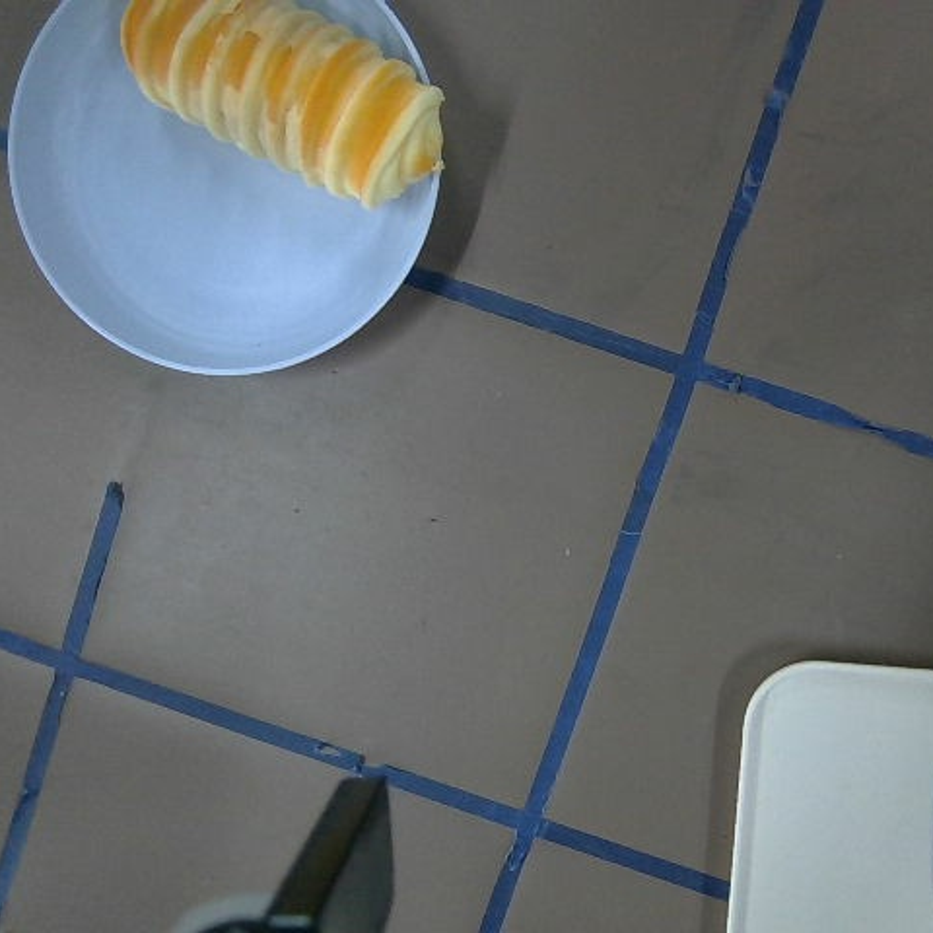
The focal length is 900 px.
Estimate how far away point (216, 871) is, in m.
0.446
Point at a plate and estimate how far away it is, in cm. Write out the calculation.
Location: (218, 267)
Opposite edges: (12, 110), (372, 315)
Apparent size = sqrt((372 - 12)^2 + (315 - 110)^2) = 414 px
Actual size ≈ 18.6 cm
Distance = focal length * actual size / apparent size = 900 * 18.6 / 414 = 40.4 cm
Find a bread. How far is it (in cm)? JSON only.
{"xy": [278, 78], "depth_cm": 36.9}
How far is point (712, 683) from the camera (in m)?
0.433
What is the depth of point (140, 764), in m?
0.443
